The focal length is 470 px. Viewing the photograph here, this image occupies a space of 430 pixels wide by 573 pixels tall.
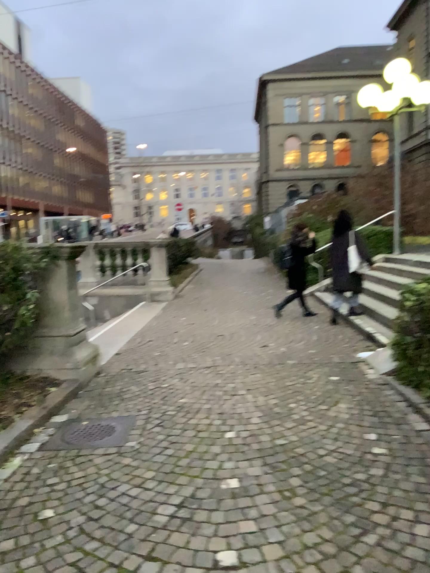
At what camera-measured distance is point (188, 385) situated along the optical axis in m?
4.53

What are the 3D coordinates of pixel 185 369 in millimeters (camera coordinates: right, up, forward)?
(-300, -949, 4984)

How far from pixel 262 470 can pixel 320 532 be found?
2.27 feet

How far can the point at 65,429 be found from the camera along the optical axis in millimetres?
3623

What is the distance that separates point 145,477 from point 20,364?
8.10 ft

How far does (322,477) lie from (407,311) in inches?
90.3

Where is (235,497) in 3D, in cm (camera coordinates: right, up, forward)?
(12, -120, 259)

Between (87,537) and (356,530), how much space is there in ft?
4.25

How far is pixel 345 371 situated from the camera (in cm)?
480

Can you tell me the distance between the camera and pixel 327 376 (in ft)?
15.4

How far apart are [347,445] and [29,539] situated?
78.3 inches

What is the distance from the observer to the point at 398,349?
4.38 m

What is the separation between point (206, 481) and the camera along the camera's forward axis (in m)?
2.78

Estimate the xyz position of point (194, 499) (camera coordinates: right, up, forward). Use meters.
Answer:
(-0.11, -1.21, 2.59)

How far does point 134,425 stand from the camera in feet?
12.0

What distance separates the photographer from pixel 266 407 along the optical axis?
154 inches

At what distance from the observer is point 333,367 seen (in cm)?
498
